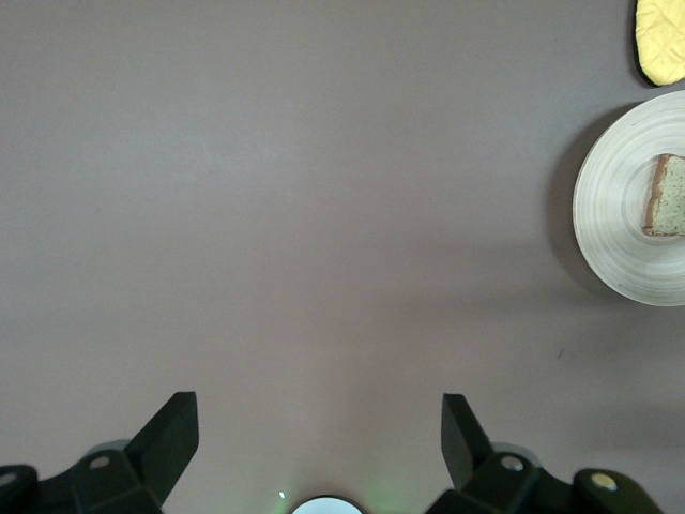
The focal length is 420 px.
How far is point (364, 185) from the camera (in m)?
0.616
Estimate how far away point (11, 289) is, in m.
0.647
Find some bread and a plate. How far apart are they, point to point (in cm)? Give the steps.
Bread: pixel (666, 196), depth: about 58.4 cm
Plate: pixel (617, 213), depth: about 60.0 cm
Gap across the image: about 6.4 cm
Depth gap = 60.0 - 58.4 = 1.6 cm
Distance = sqrt(gap across the image^2 + depth gap^2) = sqrt(6.4^2 + 1.6^2) = 6.6 cm
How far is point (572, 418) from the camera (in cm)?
67.7
